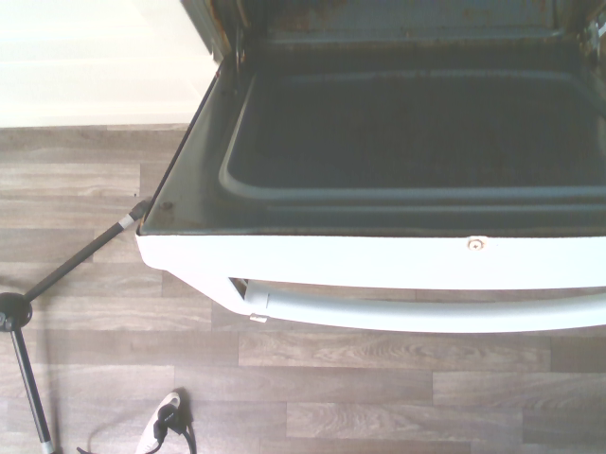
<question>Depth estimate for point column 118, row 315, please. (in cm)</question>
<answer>115.2</answer>
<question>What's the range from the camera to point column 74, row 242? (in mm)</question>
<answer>1156</answer>
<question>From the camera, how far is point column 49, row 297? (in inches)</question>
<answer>45.6</answer>
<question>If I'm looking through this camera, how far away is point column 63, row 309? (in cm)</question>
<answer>115.8</answer>
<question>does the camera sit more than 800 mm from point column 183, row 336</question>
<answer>Yes</answer>
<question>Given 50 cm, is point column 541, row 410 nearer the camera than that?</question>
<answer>No</answer>
